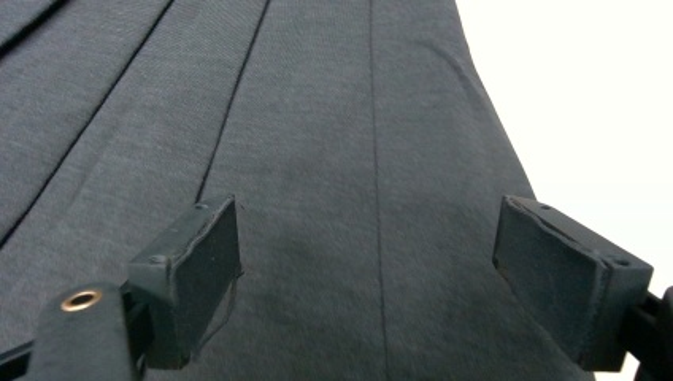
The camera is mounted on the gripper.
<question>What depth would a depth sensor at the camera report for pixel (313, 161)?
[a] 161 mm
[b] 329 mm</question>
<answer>a</answer>
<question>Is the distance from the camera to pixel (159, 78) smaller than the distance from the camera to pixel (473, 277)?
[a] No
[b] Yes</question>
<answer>a</answer>
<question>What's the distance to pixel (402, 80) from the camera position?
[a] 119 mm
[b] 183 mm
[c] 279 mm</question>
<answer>b</answer>
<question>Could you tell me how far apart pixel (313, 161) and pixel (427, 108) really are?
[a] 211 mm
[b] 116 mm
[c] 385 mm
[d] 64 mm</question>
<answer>d</answer>
